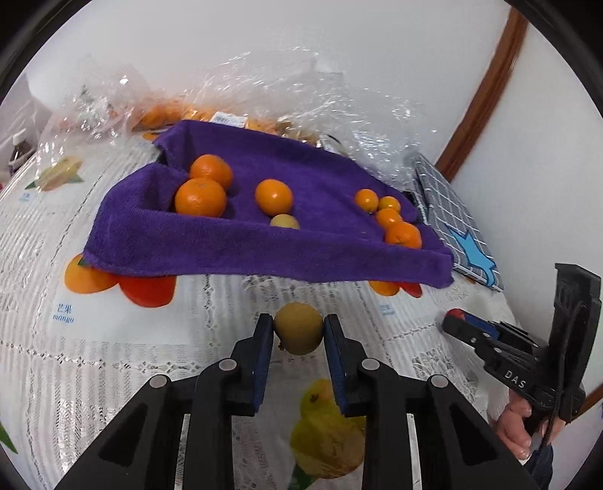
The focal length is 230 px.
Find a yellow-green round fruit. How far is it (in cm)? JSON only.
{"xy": [298, 323], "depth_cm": 11.1}
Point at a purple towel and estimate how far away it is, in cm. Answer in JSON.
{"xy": [136, 237], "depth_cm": 11.4}
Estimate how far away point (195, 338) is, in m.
0.117
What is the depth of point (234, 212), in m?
0.195
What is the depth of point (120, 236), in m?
0.110
